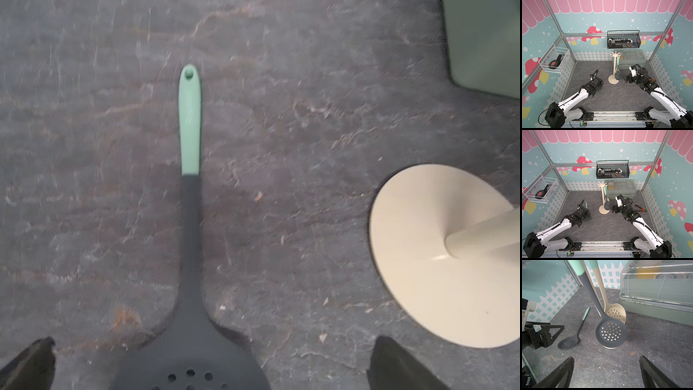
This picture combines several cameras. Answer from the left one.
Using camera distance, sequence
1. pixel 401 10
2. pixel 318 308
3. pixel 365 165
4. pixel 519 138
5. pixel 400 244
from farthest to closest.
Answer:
1. pixel 401 10
2. pixel 519 138
3. pixel 365 165
4. pixel 400 244
5. pixel 318 308

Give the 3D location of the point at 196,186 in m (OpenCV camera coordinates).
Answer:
(-0.056, -0.007, 0.269)

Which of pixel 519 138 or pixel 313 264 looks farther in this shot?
pixel 519 138

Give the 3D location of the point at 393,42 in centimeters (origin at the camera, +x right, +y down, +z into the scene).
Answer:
(14.2, -15.9, 37.0)

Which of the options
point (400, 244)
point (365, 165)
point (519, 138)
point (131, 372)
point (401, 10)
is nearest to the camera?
point (131, 372)

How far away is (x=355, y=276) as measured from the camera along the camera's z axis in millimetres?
272

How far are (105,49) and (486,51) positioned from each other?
35.9 centimetres

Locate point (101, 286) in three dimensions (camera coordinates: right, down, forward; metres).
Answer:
(-0.123, 0.066, 0.229)

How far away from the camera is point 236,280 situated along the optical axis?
0.252 metres

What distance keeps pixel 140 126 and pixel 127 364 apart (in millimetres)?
184

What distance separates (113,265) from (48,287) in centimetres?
5.0

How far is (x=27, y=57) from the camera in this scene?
0.281m

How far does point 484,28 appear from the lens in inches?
12.26

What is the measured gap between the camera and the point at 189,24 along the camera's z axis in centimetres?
33.0

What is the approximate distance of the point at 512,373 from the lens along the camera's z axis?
10.71 inches

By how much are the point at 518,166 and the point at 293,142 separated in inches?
8.42

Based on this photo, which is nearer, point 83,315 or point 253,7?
point 83,315

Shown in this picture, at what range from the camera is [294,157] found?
0.299 meters

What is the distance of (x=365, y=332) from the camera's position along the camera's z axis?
0.259m

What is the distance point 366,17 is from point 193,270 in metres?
0.327

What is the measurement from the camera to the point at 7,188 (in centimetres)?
23.7

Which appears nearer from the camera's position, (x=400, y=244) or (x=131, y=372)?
(x=131, y=372)

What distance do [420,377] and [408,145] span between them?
273 mm
